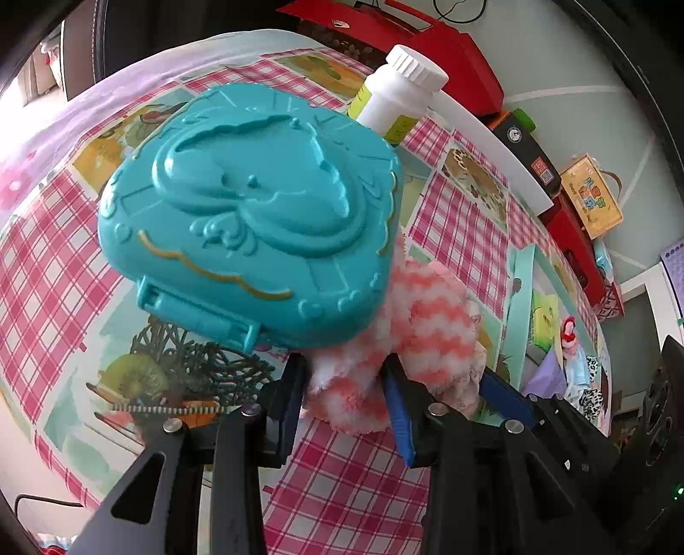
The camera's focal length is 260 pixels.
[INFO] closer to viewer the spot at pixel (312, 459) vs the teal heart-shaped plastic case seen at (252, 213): The teal heart-shaped plastic case seen at (252, 213).
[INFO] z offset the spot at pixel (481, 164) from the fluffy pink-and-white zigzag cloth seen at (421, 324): 19.6cm.
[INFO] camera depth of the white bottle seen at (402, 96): 15.1cm.
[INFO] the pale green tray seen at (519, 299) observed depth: 20.2cm.
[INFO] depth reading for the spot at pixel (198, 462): 6.2cm.
